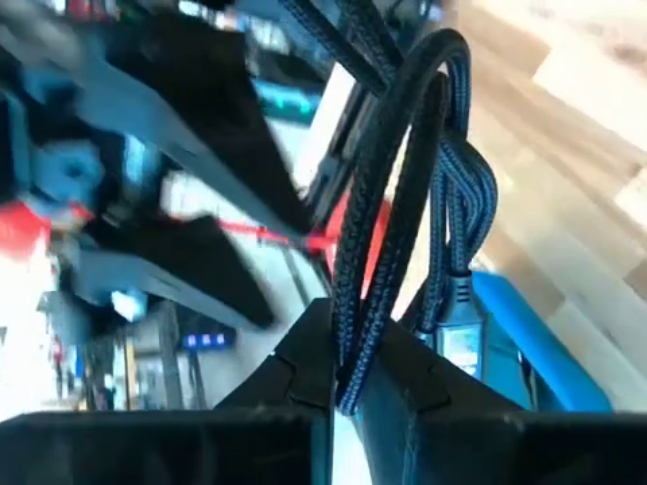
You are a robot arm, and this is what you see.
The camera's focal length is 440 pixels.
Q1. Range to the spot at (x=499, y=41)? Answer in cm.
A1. I'd say 48.9 cm.

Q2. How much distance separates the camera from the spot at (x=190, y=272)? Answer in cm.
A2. About 15.4 cm from the camera.

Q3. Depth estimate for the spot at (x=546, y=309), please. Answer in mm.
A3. It's roughly 421 mm from the lens.

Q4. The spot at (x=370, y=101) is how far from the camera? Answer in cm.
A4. Close to 68.9 cm.

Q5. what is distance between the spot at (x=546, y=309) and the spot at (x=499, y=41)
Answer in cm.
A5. Looks like 29.7 cm.

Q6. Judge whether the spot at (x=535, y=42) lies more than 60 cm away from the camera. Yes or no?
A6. no

